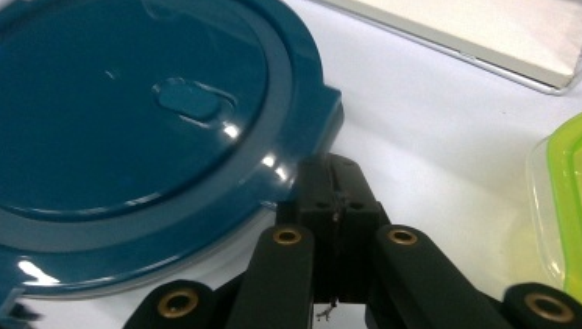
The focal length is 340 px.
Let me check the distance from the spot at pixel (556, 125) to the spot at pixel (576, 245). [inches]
Approx. 5.0 in.
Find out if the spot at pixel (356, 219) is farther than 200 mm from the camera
No.
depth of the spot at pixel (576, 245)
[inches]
Approx. 3.7 in.
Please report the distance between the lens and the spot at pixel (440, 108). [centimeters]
Approx. 19.8 cm.
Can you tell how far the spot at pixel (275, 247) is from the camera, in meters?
Approx. 0.068 m.
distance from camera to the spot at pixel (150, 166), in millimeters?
Approx. 104 mm.
